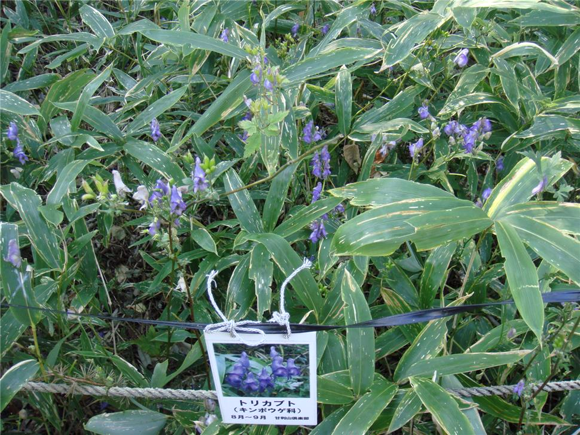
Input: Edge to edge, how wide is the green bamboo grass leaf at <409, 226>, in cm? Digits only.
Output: 5.8
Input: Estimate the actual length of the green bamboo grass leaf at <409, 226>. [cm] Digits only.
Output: 17.5
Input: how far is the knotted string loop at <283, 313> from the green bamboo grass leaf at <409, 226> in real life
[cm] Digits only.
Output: 18.0
